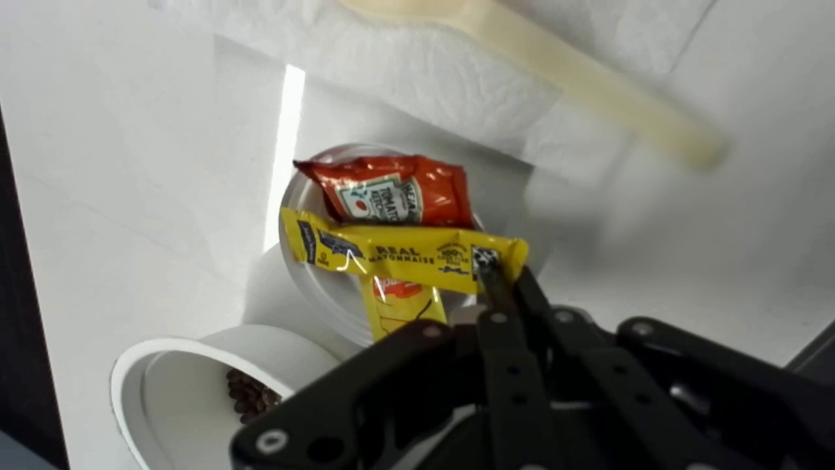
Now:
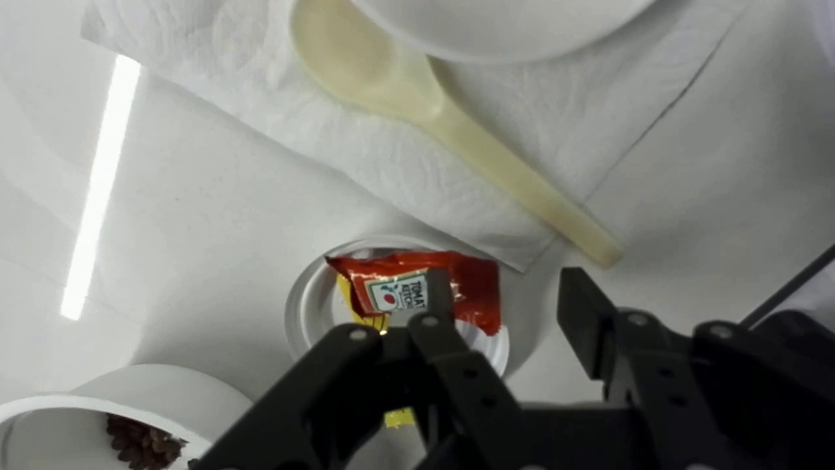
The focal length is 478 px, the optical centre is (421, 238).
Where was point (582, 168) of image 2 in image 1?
[652, 42]
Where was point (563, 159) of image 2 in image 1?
[626, 36]
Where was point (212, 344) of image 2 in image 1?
[302, 305]
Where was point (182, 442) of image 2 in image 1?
hidden
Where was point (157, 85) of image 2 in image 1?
[223, 51]
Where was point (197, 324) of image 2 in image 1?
[286, 285]
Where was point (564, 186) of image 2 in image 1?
[633, 70]
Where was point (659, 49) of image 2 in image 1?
out of view
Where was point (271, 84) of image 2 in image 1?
[306, 20]
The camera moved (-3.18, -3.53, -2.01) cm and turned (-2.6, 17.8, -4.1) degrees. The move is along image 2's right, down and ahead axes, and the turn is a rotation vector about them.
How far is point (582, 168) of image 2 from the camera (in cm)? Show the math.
Same point in image 1: (652, 42)
Lens distortion: small
With the camera's turn undone = (652, 42) rotated by (2.6, -17.8, 4.1) degrees = (503, 47)
Parallax in y = 47 - 168 = -121 px
Pixels from centre = 47 - 238 = -191 px
Depth = (focal length * move down - pixels from centre * move ahead) / parallax = (478 * (-3.53) - (-191) * (-2.01)) / (-121) = (-1687.34 - 383.91) / (-121) = -2071.25 / (-121) = 17.1 cm
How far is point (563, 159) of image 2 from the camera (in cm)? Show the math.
Same point in image 1: (626, 36)
Lens distortion: small
With the camera's turn undone = (626, 36) rotated by (2.6, -17.8, 4.1) degrees = (482, 37)
Parallax in y = 37 - 159 = -122 px
Pixels from centre = 37 - 238 = -201 px
Depth = (focal length * move down - pixels from centre * move ahead) / parallax = (478 * (-3.53) - (-201) * (-2.01)) / (-122) = (-1687.34 - 404.01) / (-122) = -2091.35 / (-122) = 17.1 cm
